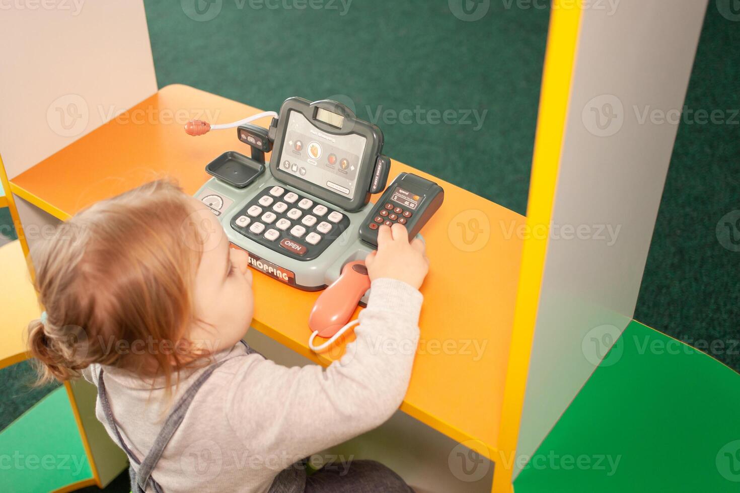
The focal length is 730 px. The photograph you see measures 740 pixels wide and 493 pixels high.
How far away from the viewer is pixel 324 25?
2709mm

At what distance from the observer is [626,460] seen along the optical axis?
3.02 ft

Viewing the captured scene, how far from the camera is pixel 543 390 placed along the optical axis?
790 mm

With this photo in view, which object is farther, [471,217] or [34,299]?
[34,299]

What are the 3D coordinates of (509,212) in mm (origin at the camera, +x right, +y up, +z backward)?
(205, 50, -1067)

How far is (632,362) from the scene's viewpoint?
3.36 ft

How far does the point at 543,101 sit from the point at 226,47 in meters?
2.26

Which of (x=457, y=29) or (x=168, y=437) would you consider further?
(x=457, y=29)

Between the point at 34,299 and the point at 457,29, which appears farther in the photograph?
the point at 457,29

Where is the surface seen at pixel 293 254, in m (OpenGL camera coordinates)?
(-0.10, -0.01, -0.92)

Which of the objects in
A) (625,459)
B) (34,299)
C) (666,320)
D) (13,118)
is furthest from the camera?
(666,320)

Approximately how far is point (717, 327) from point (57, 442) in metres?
1.49

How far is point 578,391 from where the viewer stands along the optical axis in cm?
96

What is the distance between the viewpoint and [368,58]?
254 centimetres

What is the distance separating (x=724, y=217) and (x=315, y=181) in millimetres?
1428

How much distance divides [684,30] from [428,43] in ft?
6.00

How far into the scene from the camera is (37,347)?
0.82 meters

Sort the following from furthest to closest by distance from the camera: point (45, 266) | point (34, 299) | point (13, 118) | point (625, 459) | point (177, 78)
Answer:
point (177, 78) → point (34, 299) → point (13, 118) → point (625, 459) → point (45, 266)

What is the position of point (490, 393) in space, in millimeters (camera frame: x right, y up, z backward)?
(133, -163, -805)

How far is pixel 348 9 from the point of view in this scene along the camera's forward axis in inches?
110

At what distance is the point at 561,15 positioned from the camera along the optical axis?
493 mm

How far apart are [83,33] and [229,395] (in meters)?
0.72

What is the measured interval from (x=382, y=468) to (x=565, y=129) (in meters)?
0.71
